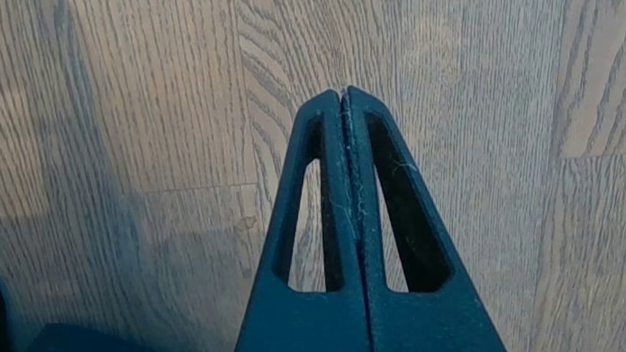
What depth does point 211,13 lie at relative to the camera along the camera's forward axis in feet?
1.419

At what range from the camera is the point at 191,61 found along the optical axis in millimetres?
450

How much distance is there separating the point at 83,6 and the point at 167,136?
12.2 cm

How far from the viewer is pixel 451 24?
43.8 cm

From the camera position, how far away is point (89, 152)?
485 millimetres

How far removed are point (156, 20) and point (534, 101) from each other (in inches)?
12.05

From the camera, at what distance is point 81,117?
47.0 centimetres

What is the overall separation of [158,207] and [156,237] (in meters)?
0.031

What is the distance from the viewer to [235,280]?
54.8 centimetres

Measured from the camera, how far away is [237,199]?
20.01 inches

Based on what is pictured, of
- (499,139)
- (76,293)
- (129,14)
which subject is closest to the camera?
(129,14)

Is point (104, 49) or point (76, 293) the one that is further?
point (76, 293)

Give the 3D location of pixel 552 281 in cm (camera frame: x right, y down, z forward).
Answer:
(22.0, 9.6, 54.8)

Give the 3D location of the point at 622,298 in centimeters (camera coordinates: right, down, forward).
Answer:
(29.0, 11.4, 56.1)

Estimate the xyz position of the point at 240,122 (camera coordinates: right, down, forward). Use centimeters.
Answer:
(-6.0, -4.4, 47.4)

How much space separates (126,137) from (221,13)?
0.134 metres

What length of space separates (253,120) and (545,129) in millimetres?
240

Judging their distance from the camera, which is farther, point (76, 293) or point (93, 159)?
point (76, 293)

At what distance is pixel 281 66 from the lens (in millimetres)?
452

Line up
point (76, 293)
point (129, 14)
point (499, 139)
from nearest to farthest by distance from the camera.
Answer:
1. point (129, 14)
2. point (499, 139)
3. point (76, 293)

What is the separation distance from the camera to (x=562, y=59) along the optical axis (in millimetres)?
452

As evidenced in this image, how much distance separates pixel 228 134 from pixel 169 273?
15.4 centimetres

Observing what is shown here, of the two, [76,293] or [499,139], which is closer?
[499,139]
